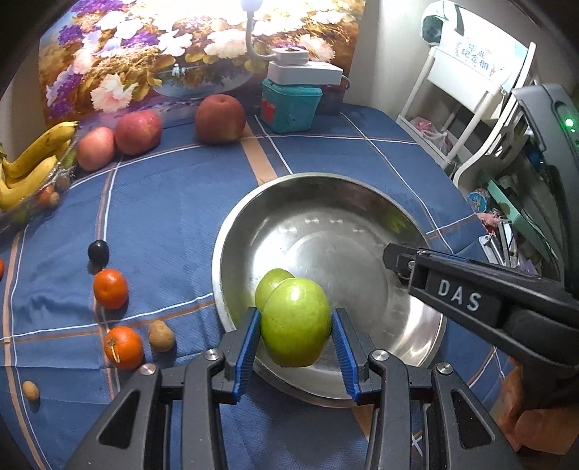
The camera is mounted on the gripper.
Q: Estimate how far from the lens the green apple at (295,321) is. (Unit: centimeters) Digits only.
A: 10.5
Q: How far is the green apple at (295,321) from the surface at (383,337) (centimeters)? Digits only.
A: 13.4
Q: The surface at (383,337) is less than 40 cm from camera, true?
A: Yes.
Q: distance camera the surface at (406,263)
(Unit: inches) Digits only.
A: 5.6
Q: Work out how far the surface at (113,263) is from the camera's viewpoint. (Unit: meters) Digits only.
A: 0.173
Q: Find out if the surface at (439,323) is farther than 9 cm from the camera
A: Yes.
